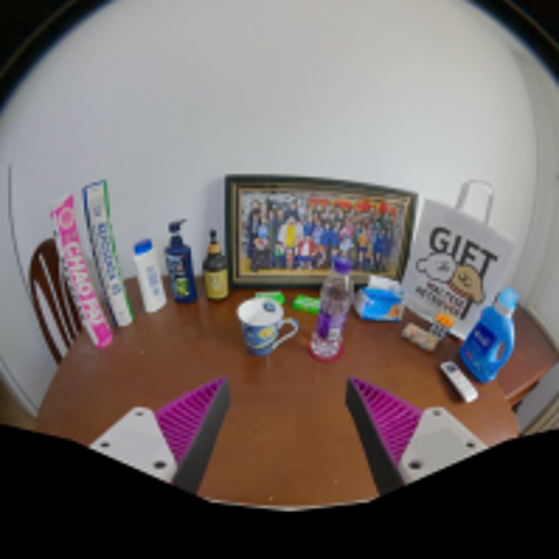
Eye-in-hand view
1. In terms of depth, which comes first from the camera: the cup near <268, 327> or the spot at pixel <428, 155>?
the cup near <268, 327>
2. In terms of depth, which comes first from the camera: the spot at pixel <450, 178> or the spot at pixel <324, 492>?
the spot at pixel <324, 492>
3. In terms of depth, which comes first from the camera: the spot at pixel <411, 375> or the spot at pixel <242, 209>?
the spot at pixel <411, 375>
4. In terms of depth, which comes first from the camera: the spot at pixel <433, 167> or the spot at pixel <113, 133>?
the spot at pixel <113, 133>
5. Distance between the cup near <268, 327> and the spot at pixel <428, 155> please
about 802 millimeters
